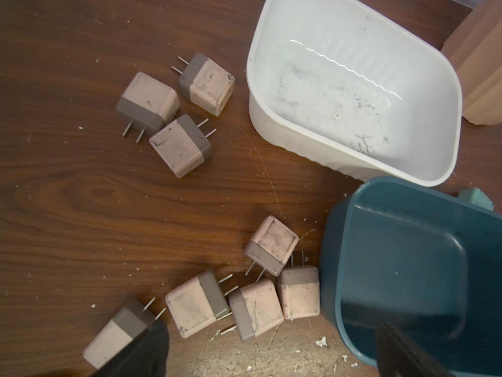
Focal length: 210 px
In gripper terms, how much left/right and up/down until the tool tip points at the empty white tub at (x=287, y=137) in centimeters? Reply in plain English. -> Move 1.9 cm to the right and 4.4 cm up.
Determine if the end effector, advanced 3 cm along its pointing direction, would still be short of the tan plugs at (x=195, y=304). Write 1 for yes and 0 for no. -> 1
Let me know the depth of the empty white tub at (x=287, y=137). (Unit: centimeters) Reply in plain English. -> Its depth is about 21.5 cm.
